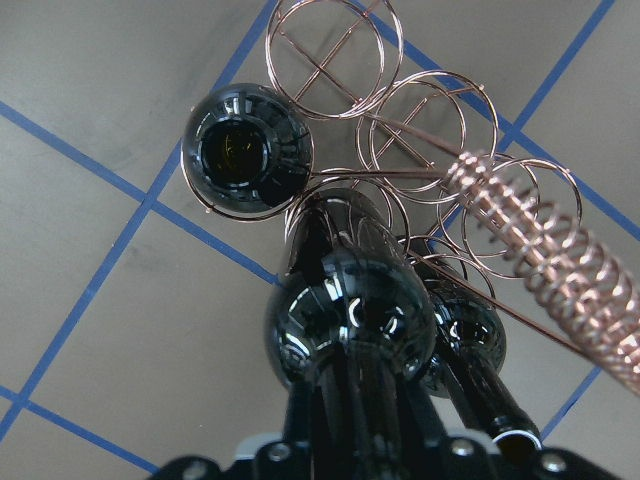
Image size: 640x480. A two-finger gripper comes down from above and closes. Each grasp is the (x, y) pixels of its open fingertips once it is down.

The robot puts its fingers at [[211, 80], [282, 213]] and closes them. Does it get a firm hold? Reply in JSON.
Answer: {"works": true}

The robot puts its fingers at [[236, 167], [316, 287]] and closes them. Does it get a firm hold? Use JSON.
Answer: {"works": false, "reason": "finger_hits_object"}

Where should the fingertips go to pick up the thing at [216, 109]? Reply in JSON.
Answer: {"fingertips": [[210, 72], [280, 221]]}

